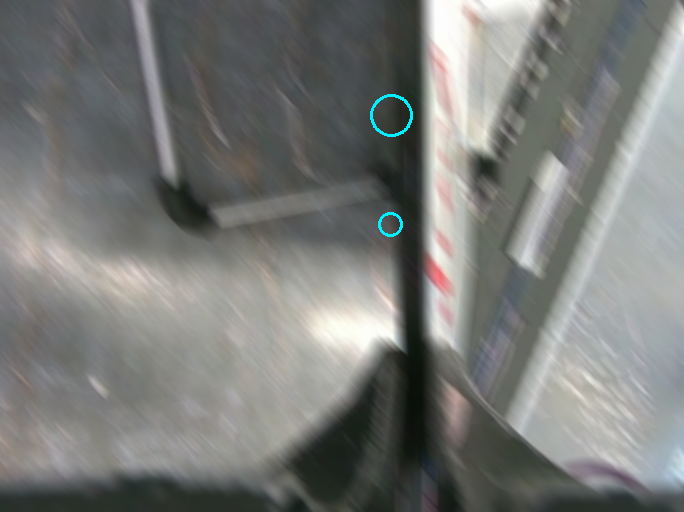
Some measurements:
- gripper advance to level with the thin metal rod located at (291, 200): 4.9 inches.
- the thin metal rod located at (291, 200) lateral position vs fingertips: Left by 2.2 inches.
